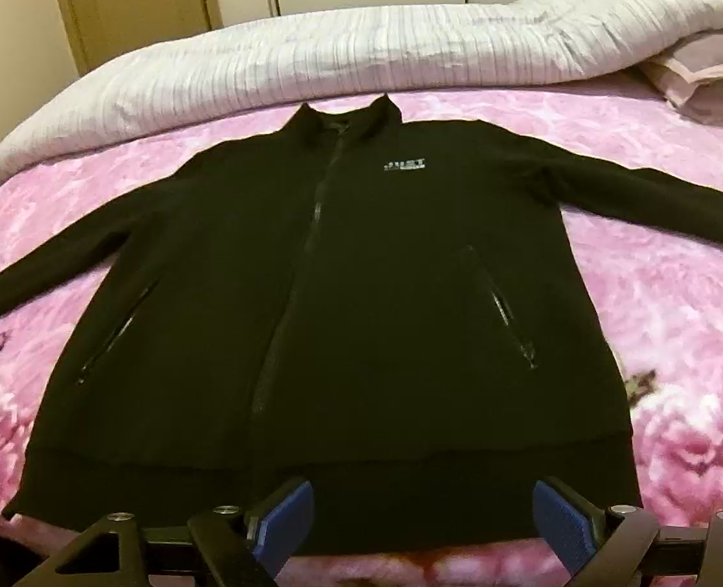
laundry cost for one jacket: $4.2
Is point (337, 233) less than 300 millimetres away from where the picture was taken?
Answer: No.
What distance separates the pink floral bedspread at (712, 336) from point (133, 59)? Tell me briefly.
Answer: roughly 1332 millimetres
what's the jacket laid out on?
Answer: a bed with a pink floral cover
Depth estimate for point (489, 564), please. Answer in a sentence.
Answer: It's roughly 252 millimetres from the lens.
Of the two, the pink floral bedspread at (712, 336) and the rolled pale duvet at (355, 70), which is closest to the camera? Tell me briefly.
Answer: Looks like the pink floral bedspread.
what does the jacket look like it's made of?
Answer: some kind of soft fabric
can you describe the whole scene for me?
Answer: a dark zip-up jacket is spread out flat on a bed with a pink floral cover, its sleeves stretched out to the sides. a pale striped duvet is bunched up behind it, with pillows off to the right. two gripper fingers with blue pads poke in at the bottom.
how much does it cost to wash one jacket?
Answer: $4.2
